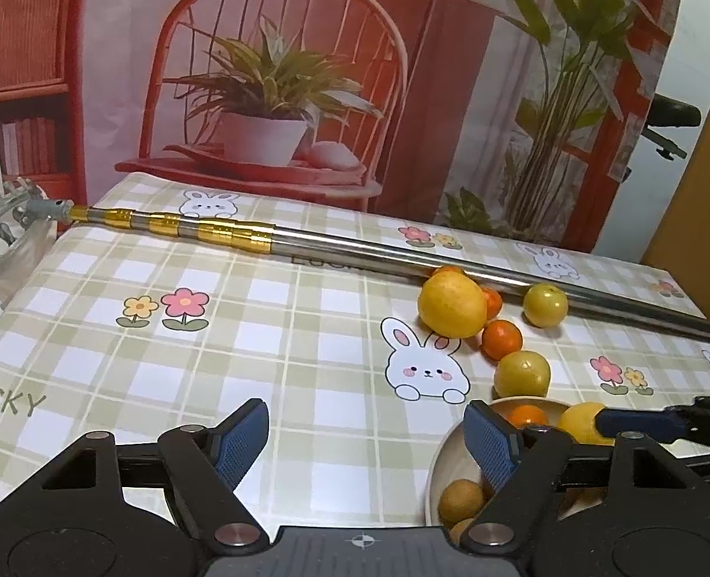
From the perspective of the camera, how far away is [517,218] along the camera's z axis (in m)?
0.80

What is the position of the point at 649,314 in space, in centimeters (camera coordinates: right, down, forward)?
(38.0, 3.0, 46.2)

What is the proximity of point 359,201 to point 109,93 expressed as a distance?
18.89 inches

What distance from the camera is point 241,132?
65.6 cm

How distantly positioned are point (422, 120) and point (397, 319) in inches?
17.03

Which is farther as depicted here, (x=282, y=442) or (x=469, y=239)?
(x=469, y=239)

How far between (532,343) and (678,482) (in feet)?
1.19

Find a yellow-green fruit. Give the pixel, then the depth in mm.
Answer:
(521, 373), 307 mm

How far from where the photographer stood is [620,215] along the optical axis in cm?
106.7

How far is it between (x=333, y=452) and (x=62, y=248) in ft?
1.13

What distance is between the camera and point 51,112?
21.81 inches

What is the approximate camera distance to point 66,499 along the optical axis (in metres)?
0.06

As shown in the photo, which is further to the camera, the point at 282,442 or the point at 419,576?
the point at 282,442

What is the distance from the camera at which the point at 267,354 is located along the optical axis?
323mm

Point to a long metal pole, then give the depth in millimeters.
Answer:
(372, 256), 433 millimeters

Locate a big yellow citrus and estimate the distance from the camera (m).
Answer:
(452, 304), 0.356 m

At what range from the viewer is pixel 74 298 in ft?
1.05

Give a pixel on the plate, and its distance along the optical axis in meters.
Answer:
[433,482], 0.229 meters

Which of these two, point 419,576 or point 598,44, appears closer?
point 419,576

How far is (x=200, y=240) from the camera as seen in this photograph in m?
0.43

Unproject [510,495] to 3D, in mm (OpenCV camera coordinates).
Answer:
(28, 37, 68)
